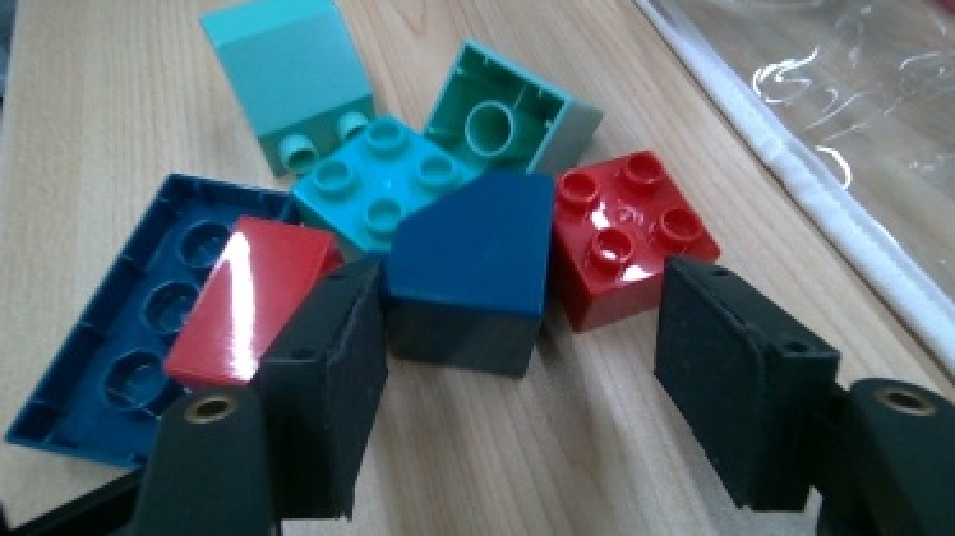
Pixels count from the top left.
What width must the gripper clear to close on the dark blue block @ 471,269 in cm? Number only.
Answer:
2.7
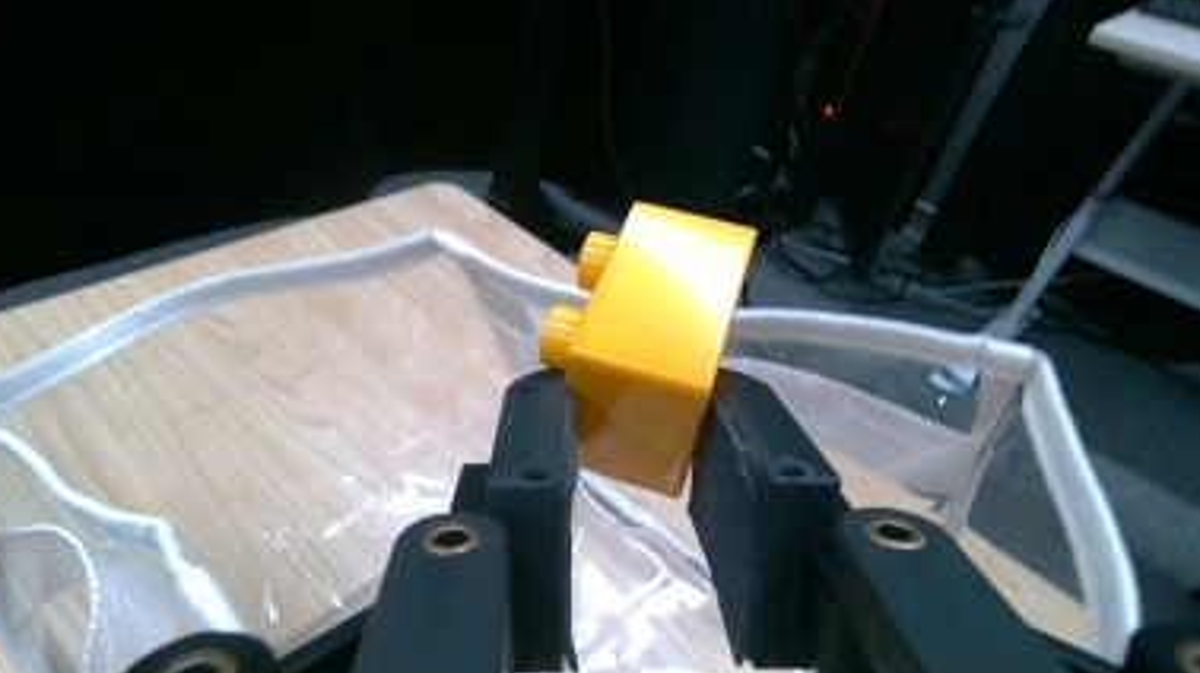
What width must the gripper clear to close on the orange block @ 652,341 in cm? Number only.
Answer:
2.8
